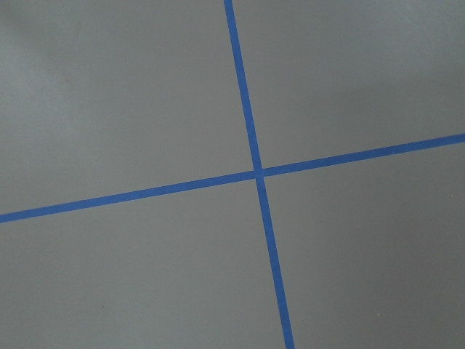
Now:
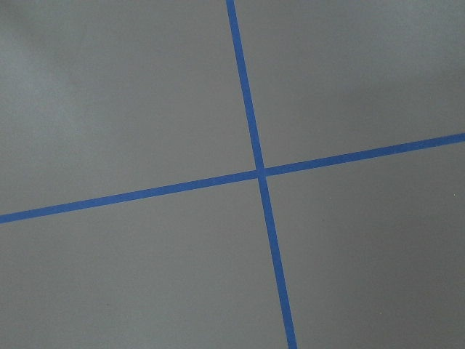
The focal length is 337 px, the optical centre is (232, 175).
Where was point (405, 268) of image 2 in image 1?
[402, 269]
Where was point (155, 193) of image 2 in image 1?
[152, 193]
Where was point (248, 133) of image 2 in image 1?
[246, 133]
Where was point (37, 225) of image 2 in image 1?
[31, 225]
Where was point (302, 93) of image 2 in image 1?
[301, 93]
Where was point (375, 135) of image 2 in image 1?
[373, 136]
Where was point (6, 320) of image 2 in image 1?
out of view
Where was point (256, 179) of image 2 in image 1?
[253, 180]
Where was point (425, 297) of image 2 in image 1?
[422, 298]
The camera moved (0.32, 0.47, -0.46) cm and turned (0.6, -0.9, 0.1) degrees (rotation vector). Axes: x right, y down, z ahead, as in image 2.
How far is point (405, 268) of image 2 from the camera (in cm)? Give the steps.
Match in image 1: (402, 269)
Lens distortion: small
Without the rotation = (402, 269) rotated by (-0.6, 0.9, -0.1) degrees = (409, 273)
Disparity in y = 273 − 268 = 5 px, too small to triangulate
Depth by eye ≈ 39.2 cm
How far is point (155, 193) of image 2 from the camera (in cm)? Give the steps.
Match in image 1: (152, 193)
Lens distortion: small
Without the rotation = (152, 193) rotated by (-0.6, 0.9, -0.1) degrees = (158, 197)
Disparity in y = 197 − 193 = 4 px, too small to triangulate
Depth by eye ≈ 42.0 cm
